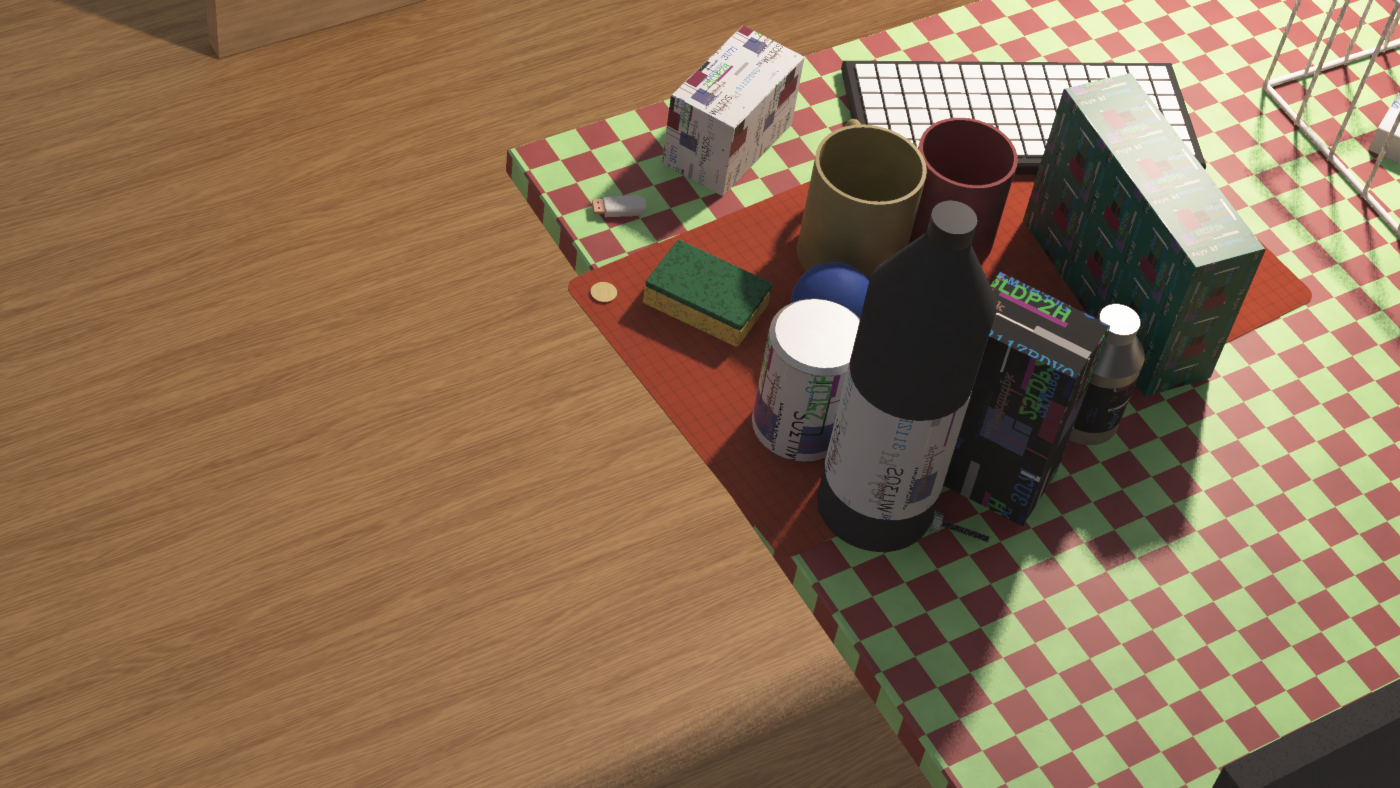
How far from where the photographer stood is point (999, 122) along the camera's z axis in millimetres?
2001

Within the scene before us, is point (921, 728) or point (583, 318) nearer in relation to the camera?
point (921, 728)

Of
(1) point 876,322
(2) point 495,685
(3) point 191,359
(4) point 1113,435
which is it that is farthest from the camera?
(3) point 191,359

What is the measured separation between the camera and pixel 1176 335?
1787 mm

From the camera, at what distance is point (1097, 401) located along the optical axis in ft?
5.78

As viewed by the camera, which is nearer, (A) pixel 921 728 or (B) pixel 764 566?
(A) pixel 921 728

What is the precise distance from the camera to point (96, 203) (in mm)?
3086

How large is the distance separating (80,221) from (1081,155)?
166.1 centimetres

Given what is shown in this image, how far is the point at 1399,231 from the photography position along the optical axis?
6.514 ft

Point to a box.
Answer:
(1024, 399)

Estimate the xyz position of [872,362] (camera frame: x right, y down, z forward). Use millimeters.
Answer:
(117, -21, 1576)

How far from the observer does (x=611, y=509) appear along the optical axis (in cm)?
285.7

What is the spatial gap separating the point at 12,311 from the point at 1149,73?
5.128 ft

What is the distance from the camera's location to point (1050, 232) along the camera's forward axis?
1.91m

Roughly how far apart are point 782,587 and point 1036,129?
3.121ft

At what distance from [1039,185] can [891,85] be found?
183 millimetres

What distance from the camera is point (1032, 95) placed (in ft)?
6.67

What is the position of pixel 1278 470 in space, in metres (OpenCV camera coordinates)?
(0.450, 0.060, 1.809)
